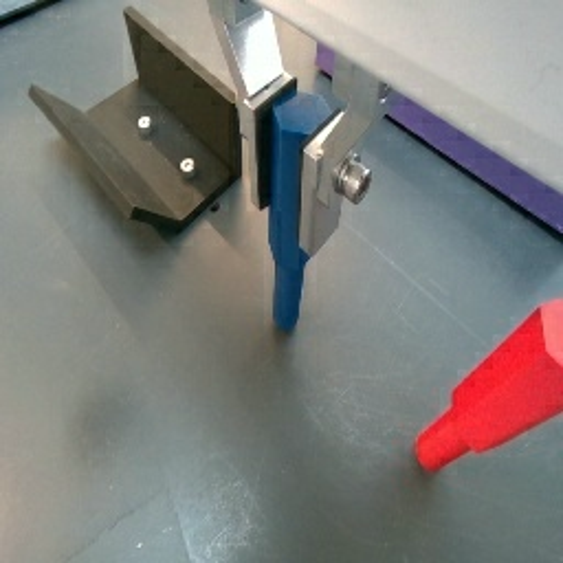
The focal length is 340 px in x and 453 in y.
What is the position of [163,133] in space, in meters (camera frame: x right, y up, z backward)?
(-0.086, 0.086, -0.264)

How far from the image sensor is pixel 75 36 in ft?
1.064

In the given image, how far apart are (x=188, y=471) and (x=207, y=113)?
0.171 meters

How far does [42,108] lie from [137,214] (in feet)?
0.326

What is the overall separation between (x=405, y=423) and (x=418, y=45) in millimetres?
156

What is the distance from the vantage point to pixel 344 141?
0.363 feet

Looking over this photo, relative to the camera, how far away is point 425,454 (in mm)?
167

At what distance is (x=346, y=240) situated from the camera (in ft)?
0.768

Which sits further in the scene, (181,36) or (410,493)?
(181,36)

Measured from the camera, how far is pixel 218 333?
20.2 centimetres

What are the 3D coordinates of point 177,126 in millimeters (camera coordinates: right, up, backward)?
(-77, 91, -267)

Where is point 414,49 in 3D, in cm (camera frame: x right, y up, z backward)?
(2.7, 3.4, -6.6)

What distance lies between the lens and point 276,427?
0.181 m

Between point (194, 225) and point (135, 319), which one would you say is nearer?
point (135, 319)

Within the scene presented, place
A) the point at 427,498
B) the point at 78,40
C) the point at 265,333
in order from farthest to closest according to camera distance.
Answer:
the point at 78,40 > the point at 265,333 > the point at 427,498

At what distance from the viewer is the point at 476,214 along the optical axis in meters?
0.248

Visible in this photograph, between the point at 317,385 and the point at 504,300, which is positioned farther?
the point at 504,300

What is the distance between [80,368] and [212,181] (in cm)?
12.3

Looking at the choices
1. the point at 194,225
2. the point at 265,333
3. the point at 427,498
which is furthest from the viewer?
the point at 194,225

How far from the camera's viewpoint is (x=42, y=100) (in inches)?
8.87

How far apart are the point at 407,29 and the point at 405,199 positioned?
0.656 feet

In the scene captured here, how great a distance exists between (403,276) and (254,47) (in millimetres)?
148

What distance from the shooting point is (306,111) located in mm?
130
